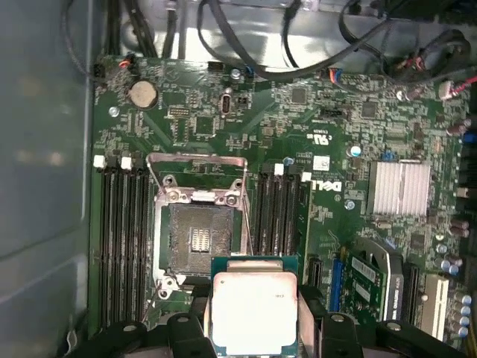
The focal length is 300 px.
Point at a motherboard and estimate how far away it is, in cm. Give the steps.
Location: (219, 160)
Endpoints: (91, 195), (455, 208)
Size in the image = √((455 - 91)² + (208 - 195)²) = 364 px
Real size ≈ 30.3 cm
Depth = focal length · real size / size in the image = 300 · 30.3 / 364 = 25.0 cm
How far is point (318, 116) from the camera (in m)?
0.24
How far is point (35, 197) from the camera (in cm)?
17.4
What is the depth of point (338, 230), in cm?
24.6
